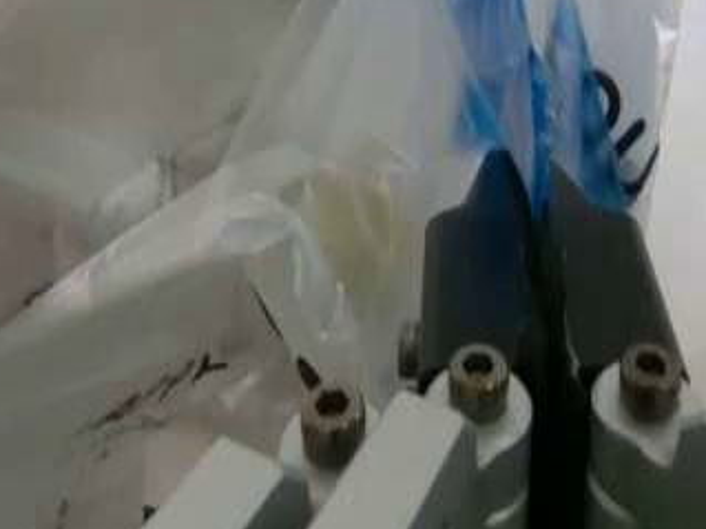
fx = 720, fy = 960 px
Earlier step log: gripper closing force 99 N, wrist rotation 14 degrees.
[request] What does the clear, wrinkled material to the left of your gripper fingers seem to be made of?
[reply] It seems to be made of thin, see-through plastic.
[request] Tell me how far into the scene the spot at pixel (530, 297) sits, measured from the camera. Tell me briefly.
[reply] Roughly 10.3cm from the viewpoint.
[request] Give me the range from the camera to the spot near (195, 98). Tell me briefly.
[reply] About 28.5cm from the camera.
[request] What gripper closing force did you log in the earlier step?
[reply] 99 N
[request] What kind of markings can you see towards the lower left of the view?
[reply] Dark, handwriting-like scrawls
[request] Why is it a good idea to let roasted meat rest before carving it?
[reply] Resting lets the juices settle back through the meat, so less runs out when it is cut.
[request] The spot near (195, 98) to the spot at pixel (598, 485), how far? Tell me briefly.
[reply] Around 22.7cm, point to point.
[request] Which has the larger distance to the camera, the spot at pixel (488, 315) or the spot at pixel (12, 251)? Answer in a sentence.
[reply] The spot at pixel (12, 251) is deeper.
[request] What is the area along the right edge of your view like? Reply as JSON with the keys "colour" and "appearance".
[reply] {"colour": "white", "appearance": "plain and smooth"}
